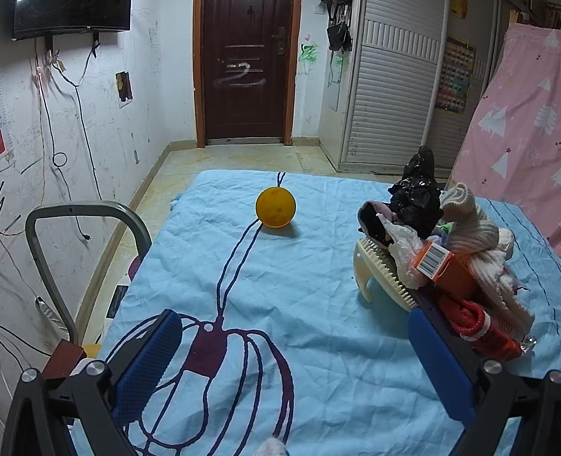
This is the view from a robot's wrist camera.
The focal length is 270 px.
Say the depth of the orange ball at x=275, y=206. around 27.7 cm
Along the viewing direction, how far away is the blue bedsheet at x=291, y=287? around 22.8 cm
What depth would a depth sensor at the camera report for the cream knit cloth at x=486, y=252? around 18.4 cm
